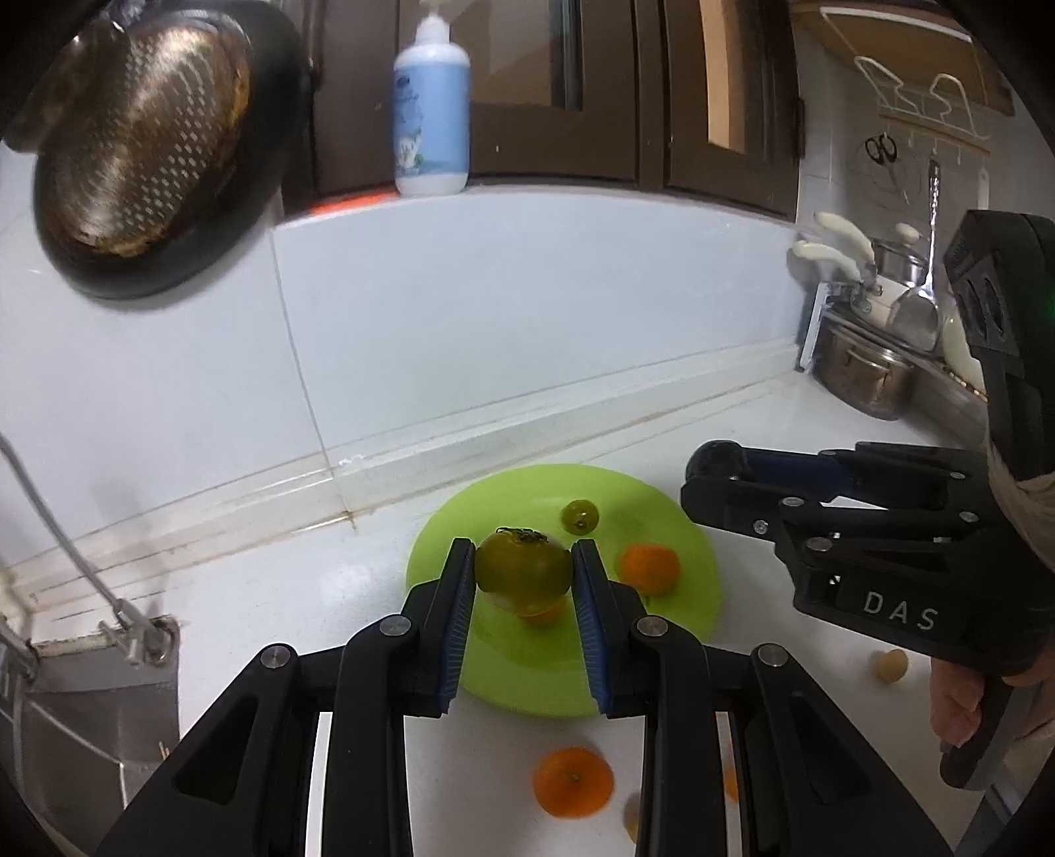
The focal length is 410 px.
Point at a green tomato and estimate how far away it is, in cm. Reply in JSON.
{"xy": [525, 574], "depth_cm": 10.6}
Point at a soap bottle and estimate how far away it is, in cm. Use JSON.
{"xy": [432, 113], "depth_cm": 21.0}
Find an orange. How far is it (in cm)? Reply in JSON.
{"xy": [650, 569], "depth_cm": 24.4}
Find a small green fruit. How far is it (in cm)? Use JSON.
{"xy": [579, 516], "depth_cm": 29.8}
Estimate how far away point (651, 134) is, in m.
0.34
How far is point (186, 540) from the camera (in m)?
0.26
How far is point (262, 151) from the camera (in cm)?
15.3
